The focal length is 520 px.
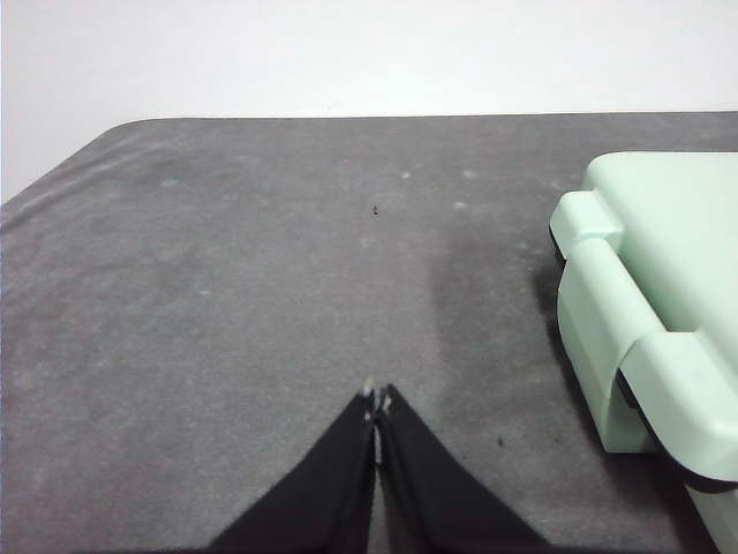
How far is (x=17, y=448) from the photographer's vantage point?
0.838 feet

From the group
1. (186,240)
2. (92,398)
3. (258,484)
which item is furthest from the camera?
(186,240)

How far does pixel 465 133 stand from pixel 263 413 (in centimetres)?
46.0

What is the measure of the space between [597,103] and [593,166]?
0.430 metres

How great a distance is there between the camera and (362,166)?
1.791 feet

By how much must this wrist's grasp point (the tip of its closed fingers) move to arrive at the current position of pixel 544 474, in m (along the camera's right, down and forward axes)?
(0.074, 0.059, 0.114)

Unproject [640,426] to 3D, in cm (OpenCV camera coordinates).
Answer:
(11.3, 6.4, 22.6)

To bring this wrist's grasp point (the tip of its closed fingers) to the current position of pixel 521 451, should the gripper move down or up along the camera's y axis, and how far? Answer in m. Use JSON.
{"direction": "down", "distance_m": 0.052}

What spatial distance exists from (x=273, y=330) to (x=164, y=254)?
0.453 ft

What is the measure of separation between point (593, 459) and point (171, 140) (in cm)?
57.6

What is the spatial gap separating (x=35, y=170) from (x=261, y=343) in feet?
2.019

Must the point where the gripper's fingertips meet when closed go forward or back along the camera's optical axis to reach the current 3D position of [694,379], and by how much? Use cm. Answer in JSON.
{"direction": "forward", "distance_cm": 5.5}

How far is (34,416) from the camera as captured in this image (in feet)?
0.896

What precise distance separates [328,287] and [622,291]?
19.5cm

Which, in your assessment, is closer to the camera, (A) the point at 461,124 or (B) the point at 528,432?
(B) the point at 528,432

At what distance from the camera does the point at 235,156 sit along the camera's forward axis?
0.581 m

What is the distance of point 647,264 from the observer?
0.780 ft

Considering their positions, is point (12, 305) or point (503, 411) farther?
point (12, 305)

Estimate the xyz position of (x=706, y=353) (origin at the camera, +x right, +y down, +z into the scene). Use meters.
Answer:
(0.117, 0.027, 0.187)

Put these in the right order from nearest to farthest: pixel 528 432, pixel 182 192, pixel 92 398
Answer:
pixel 528 432 < pixel 92 398 < pixel 182 192

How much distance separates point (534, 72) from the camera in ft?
2.175

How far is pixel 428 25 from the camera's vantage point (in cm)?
63.7

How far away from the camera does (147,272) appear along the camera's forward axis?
1.261ft

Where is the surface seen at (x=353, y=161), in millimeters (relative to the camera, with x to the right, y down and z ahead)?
(-26, -124, 559)

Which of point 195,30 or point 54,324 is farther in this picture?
point 195,30

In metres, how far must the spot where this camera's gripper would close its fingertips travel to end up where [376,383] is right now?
0.164

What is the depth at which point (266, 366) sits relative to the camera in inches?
11.78
